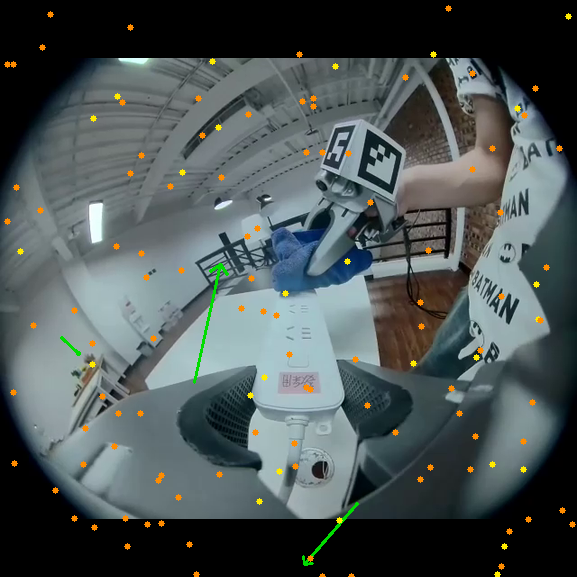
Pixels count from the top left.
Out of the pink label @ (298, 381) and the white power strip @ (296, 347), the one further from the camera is the white power strip.
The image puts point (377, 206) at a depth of 4.6 inches.
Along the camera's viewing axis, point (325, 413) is 2.7 inches out.
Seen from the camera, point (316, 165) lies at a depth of 139.1 inches.
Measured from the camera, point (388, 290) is 50.6 inches away.
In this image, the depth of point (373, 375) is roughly 2.7 inches.
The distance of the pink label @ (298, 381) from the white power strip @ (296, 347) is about 1.2 inches.
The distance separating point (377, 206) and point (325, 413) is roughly 7.5 inches.
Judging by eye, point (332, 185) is 5.5 inches from the camera.
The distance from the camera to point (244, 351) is 13.8 inches.
